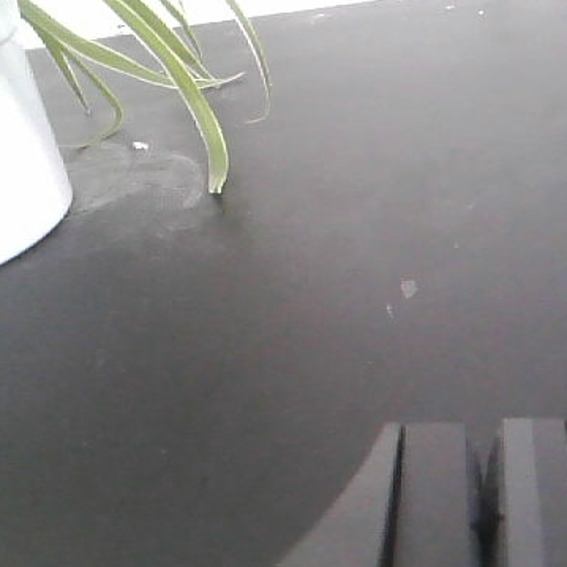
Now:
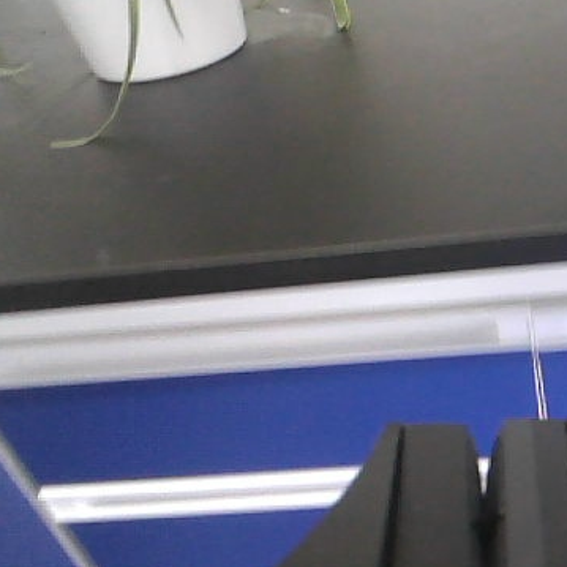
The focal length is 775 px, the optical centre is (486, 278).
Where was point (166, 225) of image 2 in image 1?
out of view
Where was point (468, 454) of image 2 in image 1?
on the gripper
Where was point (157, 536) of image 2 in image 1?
out of view
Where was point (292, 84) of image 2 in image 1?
[114, 325]
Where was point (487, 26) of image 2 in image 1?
[432, 197]
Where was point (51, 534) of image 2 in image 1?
out of view
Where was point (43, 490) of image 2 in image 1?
out of view
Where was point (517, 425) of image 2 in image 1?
on the gripper
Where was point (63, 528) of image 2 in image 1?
out of view
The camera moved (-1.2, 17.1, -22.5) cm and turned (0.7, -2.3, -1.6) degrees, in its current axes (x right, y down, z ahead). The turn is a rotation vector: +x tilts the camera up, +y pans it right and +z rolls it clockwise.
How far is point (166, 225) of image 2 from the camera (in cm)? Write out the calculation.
In image 1: out of view, so can't triangulate
Estimated depth ≈ 45.5 cm
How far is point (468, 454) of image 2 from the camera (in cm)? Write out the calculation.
In image 1: it moves with the camera, so can't triangulate
Estimated depth ≈ 11.1 cm
